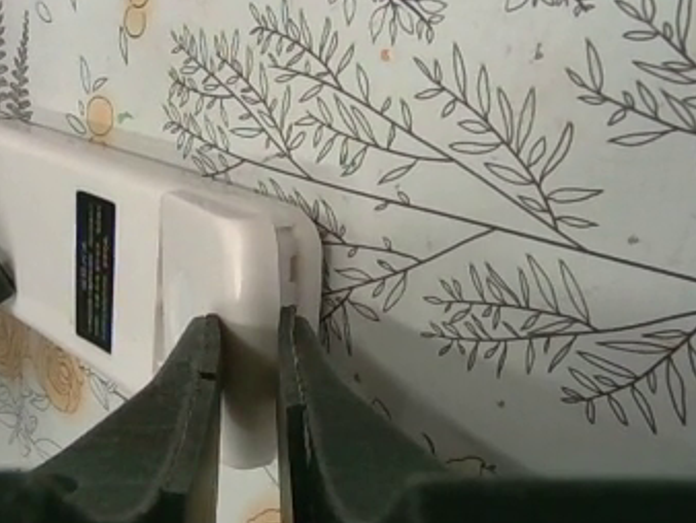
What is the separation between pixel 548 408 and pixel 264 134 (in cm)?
7.9

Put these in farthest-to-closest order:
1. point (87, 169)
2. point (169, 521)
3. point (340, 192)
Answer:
1. point (87, 169)
2. point (340, 192)
3. point (169, 521)

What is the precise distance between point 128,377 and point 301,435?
9.9cm

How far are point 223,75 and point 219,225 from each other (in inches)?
1.72

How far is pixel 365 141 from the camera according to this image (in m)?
0.15

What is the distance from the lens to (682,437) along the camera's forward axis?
121 millimetres

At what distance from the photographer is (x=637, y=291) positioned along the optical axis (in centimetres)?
12.2

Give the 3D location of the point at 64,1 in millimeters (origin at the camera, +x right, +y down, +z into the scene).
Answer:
(-78, -72, 214)

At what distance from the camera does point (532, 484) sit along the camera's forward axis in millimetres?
36

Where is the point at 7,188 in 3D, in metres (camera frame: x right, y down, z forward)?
(-0.093, -0.020, 0.211)

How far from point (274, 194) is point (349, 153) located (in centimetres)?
2.2

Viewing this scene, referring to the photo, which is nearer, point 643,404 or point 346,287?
point 643,404

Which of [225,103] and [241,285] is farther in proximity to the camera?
[225,103]

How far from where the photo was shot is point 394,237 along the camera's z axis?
0.491ft

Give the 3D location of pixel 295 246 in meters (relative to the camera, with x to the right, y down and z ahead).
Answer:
(-0.010, -0.003, 0.153)

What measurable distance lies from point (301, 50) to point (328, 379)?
7.5 centimetres

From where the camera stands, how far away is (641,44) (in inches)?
4.59

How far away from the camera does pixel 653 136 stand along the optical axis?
11.7 cm

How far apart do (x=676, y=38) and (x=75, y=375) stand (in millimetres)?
187

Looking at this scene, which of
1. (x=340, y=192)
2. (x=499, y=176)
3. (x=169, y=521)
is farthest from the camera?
(x=340, y=192)

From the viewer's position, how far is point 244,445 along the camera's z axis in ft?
0.50

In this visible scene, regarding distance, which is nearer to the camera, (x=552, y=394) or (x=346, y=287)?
(x=552, y=394)

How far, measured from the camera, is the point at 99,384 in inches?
8.95
